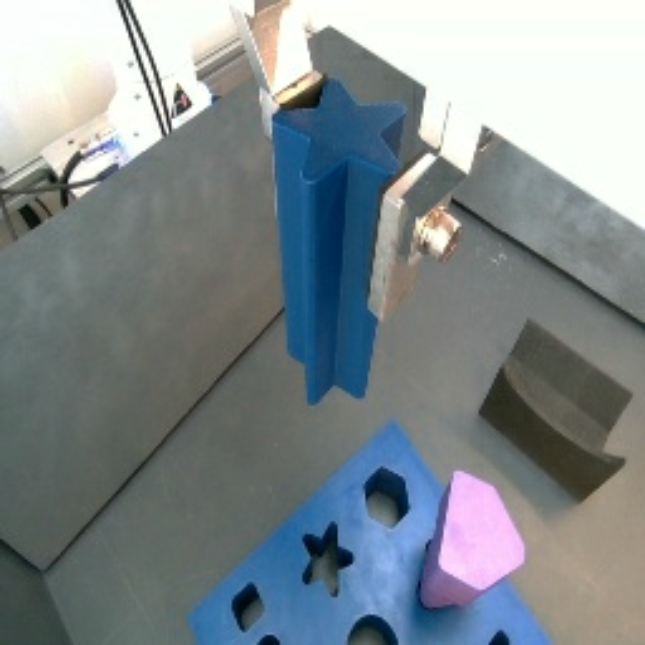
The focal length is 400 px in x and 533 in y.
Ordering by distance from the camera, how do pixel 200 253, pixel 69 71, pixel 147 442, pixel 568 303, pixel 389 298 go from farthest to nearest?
pixel 69 71 → pixel 568 303 → pixel 200 253 → pixel 147 442 → pixel 389 298

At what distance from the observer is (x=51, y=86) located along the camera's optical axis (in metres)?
0.70

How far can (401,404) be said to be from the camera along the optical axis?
1.531 ft

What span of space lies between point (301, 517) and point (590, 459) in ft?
0.91

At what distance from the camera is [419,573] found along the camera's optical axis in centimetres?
33.5

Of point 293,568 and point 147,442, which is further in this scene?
point 147,442

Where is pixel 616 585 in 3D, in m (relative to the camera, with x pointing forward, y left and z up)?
(0.372, -0.286, -0.186)

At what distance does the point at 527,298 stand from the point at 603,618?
29.2cm

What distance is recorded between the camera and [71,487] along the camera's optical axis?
1.289ft

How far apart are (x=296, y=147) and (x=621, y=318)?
1.879 ft

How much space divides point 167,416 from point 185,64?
373 mm

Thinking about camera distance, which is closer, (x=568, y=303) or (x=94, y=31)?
(x=568, y=303)

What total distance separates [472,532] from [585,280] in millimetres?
413

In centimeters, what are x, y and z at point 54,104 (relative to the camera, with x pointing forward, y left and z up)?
(71.2, 47.5, 30.2)

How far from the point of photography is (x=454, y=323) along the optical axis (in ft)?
1.71

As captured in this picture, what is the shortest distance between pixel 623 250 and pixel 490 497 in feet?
1.36

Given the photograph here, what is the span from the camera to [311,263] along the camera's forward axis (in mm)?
129

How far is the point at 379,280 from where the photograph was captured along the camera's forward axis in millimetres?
119

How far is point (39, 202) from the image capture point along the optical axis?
76.2 cm

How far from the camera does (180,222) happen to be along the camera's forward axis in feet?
1.48

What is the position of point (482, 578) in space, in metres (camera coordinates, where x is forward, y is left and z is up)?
(0.240, -0.103, -0.116)

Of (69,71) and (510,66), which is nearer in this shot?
(510,66)

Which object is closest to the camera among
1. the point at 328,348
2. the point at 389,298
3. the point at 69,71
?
the point at 389,298
